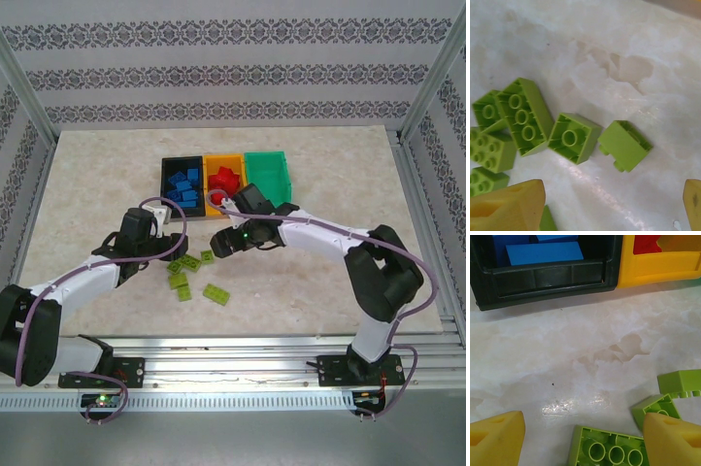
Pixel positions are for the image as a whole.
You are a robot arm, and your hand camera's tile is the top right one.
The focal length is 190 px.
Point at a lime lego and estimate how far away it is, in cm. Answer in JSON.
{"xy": [625, 144], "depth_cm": 12.6}
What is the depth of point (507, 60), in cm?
20.1
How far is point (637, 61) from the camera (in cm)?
15.6
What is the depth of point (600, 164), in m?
0.165
